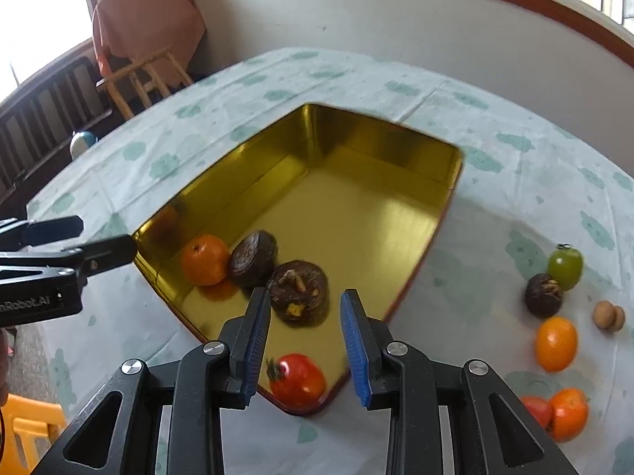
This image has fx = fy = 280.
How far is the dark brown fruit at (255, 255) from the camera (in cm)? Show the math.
Actual size: about 4.1 cm
Edges: (238, 286), (269, 232)
Size in pixels = sqrt((269 - 238)^2 + (286 - 232)^2) = 62 px
Depth = focal length * actual size / size in pixels = 280 * 4.1 / 62 = 18.5 cm
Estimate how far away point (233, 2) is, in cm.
127.2
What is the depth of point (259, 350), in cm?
8.6
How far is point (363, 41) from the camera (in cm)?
93.5
